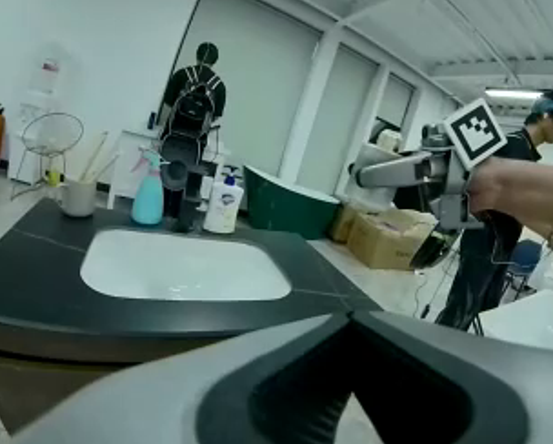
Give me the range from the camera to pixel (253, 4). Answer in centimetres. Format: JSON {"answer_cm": 275.3}
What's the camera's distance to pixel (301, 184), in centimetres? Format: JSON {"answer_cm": 384.4}
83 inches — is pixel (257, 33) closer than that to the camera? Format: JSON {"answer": false}
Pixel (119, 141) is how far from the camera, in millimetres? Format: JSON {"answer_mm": 2370}
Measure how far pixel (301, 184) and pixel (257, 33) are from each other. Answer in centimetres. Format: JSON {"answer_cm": 207.9}
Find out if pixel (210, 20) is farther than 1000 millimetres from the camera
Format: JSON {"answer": true}
